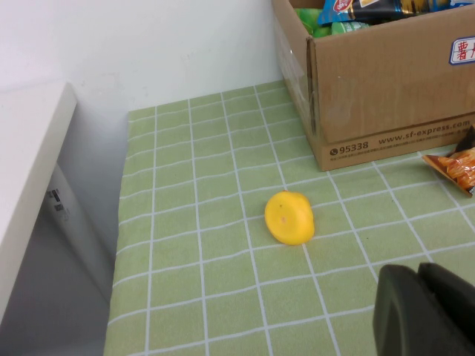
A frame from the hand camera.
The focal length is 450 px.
> If the image were rotated 180 degrees in its own plane, which side of the yellow rubber duck would the snack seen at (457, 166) be on, left or right?
left
> If the arms must not cross, with one working from the image's left and the other from its right, which object goes to the right arm, the snack or the yellow rubber duck?
the snack
